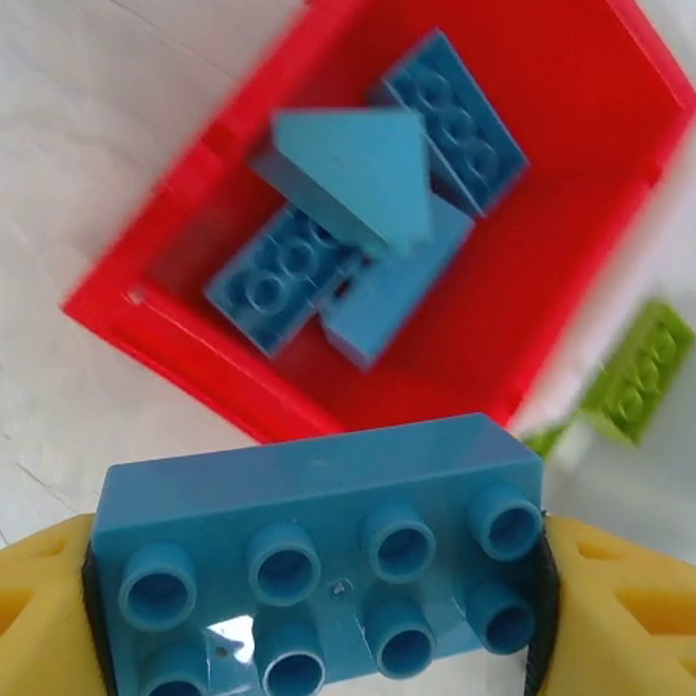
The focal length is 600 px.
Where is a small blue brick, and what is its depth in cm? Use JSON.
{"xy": [288, 566], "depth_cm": 8.0}
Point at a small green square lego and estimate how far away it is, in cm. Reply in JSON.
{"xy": [623, 400], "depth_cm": 28.0}
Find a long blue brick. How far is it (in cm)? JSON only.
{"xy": [364, 321], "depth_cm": 20.7}
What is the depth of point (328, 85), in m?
0.226
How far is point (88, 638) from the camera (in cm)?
6.5
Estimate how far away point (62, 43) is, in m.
0.193
